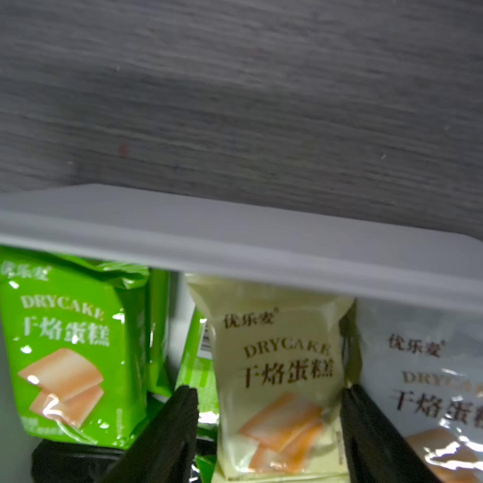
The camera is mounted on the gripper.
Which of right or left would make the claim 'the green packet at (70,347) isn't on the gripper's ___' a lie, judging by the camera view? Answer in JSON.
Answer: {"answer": "left"}
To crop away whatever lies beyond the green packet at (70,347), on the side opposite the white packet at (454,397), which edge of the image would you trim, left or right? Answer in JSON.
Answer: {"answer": "left"}
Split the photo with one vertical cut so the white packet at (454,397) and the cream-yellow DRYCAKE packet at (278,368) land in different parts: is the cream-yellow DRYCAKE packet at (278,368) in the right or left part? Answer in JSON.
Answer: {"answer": "left"}
